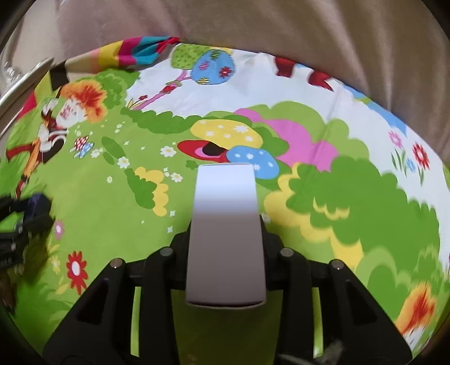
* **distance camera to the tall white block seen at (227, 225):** 8.6 centimetres.
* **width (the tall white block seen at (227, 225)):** 3.6 centimetres.
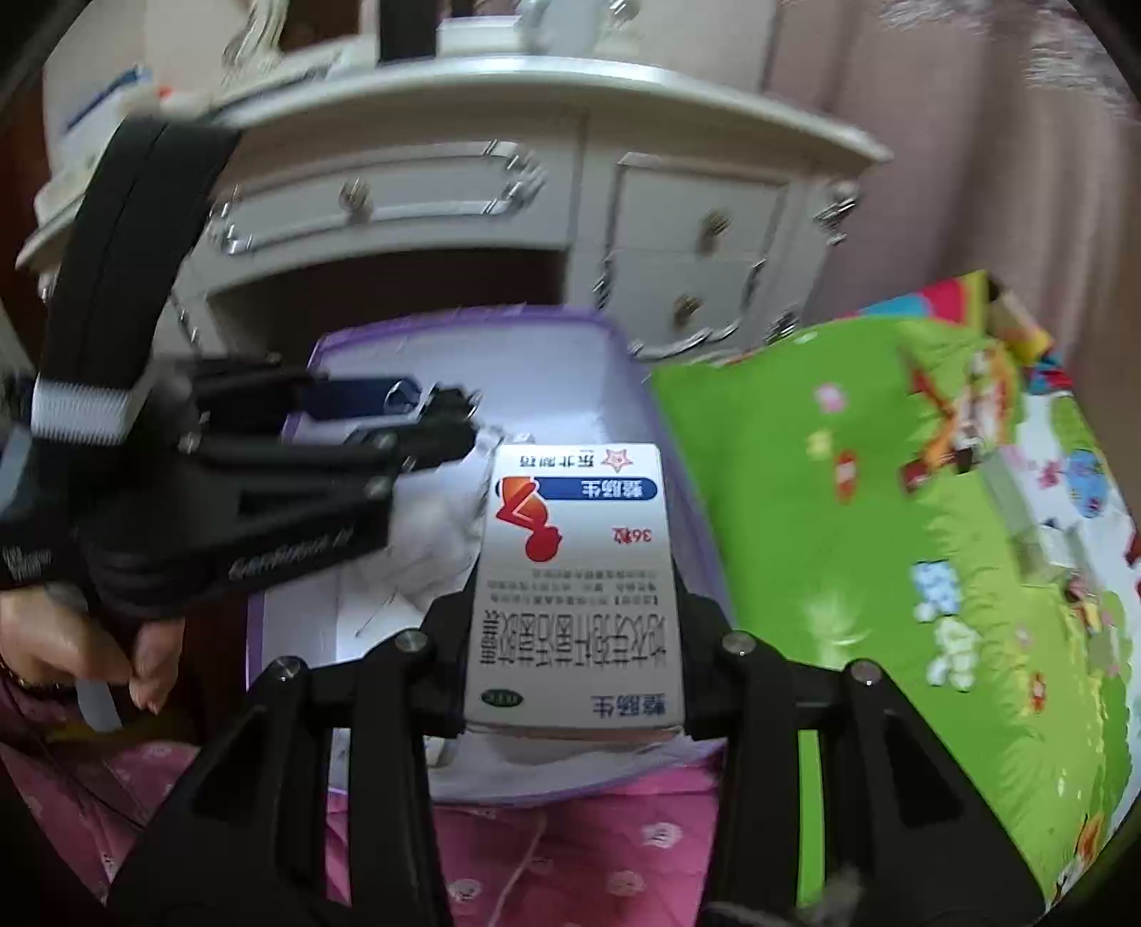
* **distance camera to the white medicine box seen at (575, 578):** 8.4 centimetres.
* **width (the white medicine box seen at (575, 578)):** 4.0 centimetres.
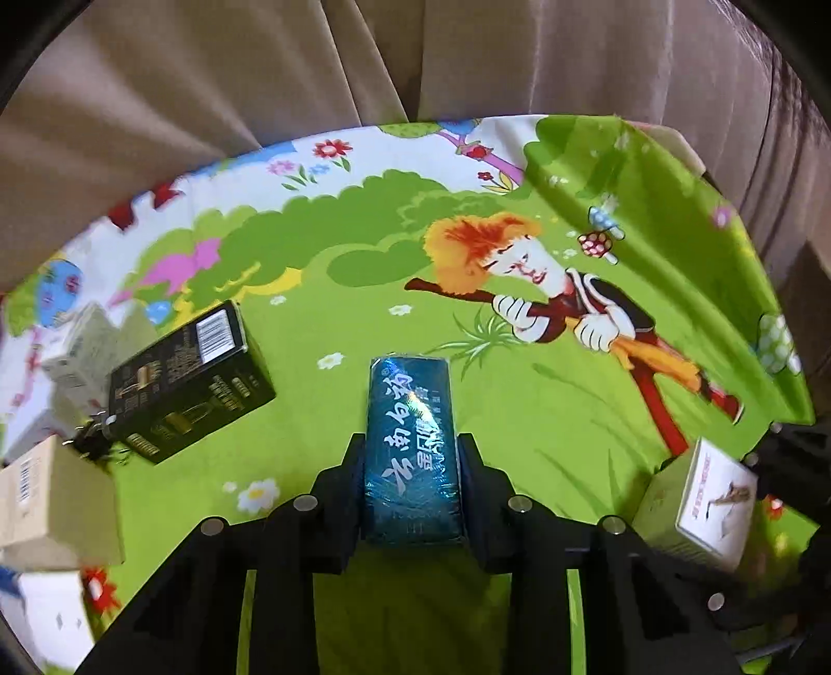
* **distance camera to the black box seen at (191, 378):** 10.8 centimetres.
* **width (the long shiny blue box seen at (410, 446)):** 3.0 centimetres.
